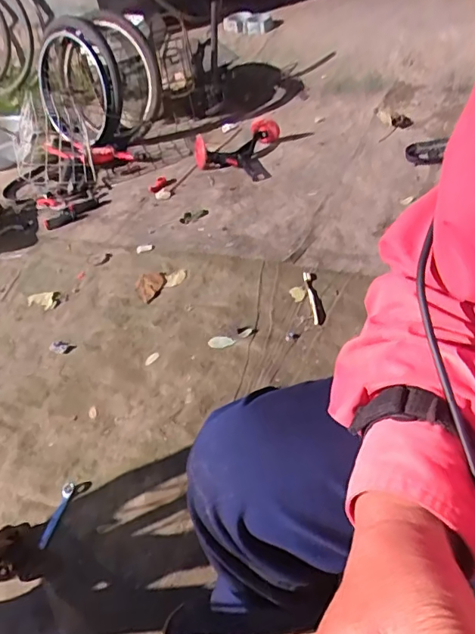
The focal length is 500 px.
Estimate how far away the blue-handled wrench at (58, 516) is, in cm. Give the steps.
Opposite edges: (72, 482), (41, 550)
Real size across the line of sight ≈ 13.2 cm
Apparent size = √((72 − 41)² + (550 − 482)²) = 75 px
Depth = focal length × real size ÷ apparent size = 500 × 13.2 ÷ 75 = 88.0 cm
